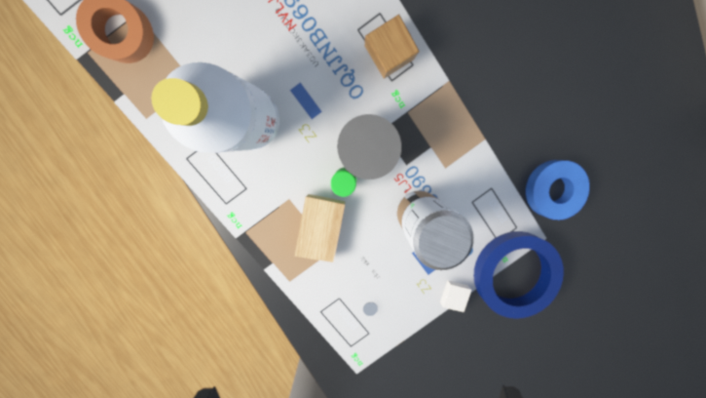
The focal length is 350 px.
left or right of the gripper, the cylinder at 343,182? Pretty sure it's left.
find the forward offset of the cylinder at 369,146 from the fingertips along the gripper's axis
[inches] About 9.7in, forward only.
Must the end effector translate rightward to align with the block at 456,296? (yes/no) Yes
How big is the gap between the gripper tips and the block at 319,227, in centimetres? I estimate 29.0cm.
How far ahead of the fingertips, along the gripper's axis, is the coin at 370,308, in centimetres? I'd say 24.9cm.
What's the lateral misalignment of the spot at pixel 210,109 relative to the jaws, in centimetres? 12.1cm left, roughly.
